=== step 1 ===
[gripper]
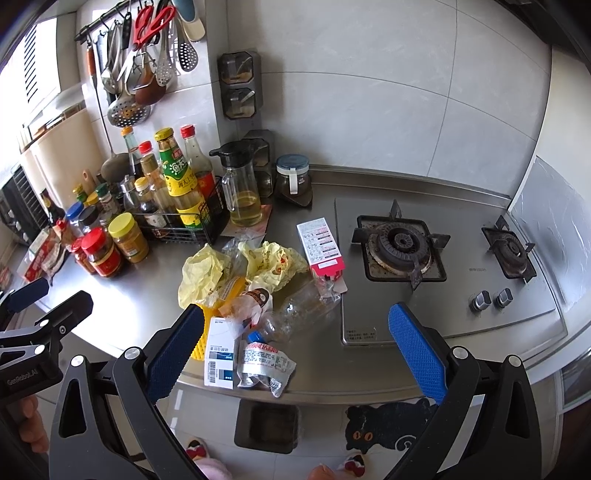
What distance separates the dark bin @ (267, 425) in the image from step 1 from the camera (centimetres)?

66.2 centimeters

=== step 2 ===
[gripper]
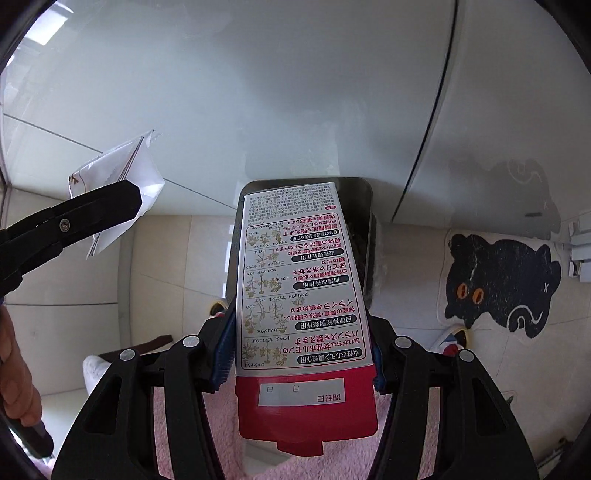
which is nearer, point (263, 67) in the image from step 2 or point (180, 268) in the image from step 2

point (263, 67) in the image from step 2

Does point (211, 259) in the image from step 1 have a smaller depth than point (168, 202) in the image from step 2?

yes

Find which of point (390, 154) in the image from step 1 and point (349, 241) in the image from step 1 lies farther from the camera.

point (390, 154) in the image from step 1

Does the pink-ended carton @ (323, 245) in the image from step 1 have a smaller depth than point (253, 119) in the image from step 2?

no

